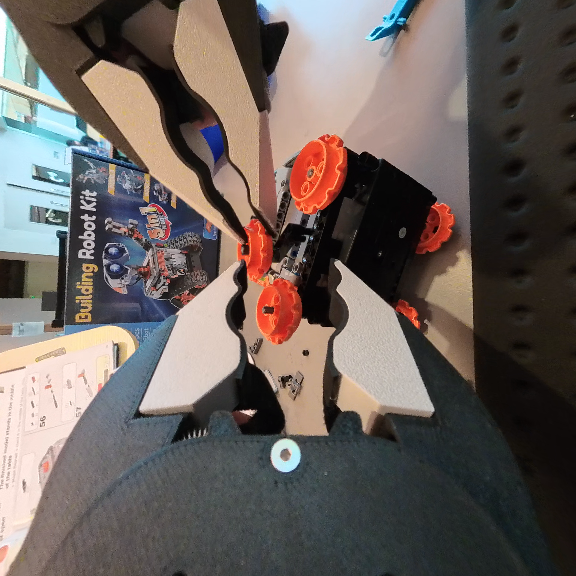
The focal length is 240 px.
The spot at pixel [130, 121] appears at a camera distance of 111 millimeters.
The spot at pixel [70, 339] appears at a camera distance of 342 millimeters.
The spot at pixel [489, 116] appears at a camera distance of 157 millimeters.
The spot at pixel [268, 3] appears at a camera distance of 388 millimeters.
